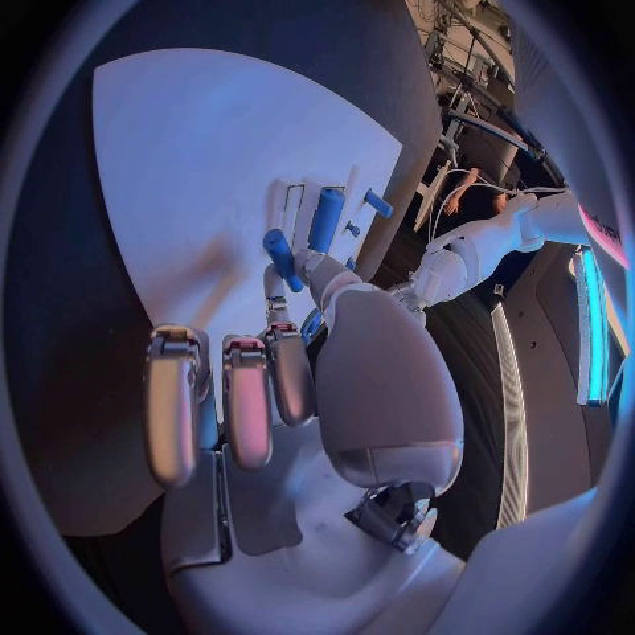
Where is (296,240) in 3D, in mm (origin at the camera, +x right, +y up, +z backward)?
(-16, 59, -165)

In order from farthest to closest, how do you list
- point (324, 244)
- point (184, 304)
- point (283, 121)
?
point (324, 244), point (184, 304), point (283, 121)

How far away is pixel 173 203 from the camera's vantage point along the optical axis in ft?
0.239

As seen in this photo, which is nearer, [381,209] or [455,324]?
[381,209]

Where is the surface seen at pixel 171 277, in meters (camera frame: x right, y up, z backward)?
(-0.093, 0.021, -0.095)

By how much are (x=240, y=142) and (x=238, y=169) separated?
1.5 cm

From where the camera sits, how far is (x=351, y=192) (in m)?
0.207

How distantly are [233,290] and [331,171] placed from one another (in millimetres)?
135

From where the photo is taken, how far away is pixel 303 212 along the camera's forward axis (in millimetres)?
147

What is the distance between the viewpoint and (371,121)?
15.3 centimetres

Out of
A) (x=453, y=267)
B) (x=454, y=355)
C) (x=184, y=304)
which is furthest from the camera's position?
(x=454, y=355)

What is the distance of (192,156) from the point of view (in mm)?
67

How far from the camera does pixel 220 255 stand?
120 mm

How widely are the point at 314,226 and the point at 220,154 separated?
0.100 meters

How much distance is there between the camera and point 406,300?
14.10 inches

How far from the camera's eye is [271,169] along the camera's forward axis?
0.112 metres

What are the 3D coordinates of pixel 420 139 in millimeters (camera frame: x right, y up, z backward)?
(253, 337, -298)

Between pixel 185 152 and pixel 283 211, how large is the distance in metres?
0.081

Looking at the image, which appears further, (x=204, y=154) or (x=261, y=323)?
(x=261, y=323)

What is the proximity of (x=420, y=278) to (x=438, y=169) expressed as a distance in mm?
1423

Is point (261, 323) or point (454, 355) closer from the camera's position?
point (261, 323)

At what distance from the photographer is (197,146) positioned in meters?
0.066

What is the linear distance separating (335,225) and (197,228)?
12.1 centimetres
